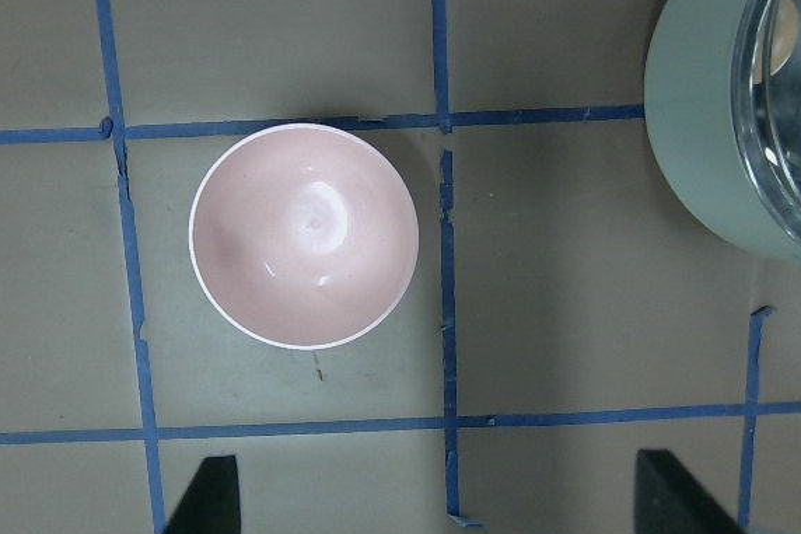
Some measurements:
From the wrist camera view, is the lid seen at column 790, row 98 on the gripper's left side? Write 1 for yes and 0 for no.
0

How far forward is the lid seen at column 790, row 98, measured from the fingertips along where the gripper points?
Close to 28.7 cm.

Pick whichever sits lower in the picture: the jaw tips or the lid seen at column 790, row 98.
In the picture, the jaw tips appear lower than the lid seen at column 790, row 98.

